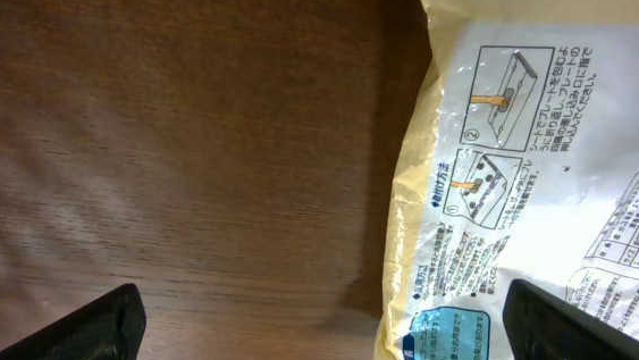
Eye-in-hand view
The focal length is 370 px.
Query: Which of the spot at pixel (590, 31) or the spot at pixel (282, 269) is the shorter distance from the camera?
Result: the spot at pixel (590, 31)
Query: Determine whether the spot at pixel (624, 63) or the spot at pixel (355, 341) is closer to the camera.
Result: the spot at pixel (624, 63)
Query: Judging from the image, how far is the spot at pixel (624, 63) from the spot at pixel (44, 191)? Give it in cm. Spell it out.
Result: twenty-three centimetres
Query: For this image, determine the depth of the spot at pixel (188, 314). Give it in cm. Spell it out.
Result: twenty-one centimetres
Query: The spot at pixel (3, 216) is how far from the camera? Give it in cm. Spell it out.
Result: eighteen centimetres
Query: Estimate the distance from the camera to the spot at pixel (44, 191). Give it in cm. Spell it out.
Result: seventeen centimetres
